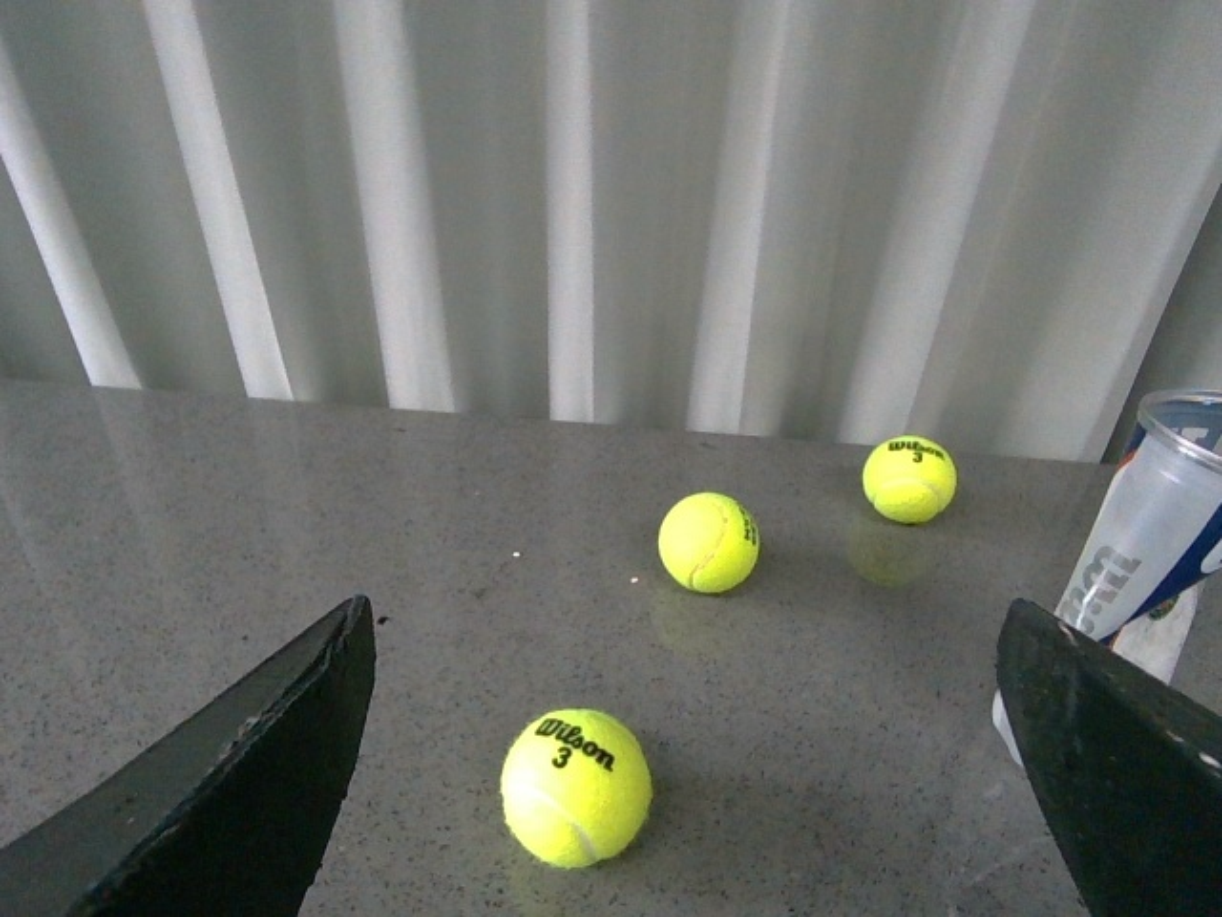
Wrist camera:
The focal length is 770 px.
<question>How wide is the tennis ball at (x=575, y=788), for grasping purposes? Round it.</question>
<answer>It's about 7 cm across.</answer>
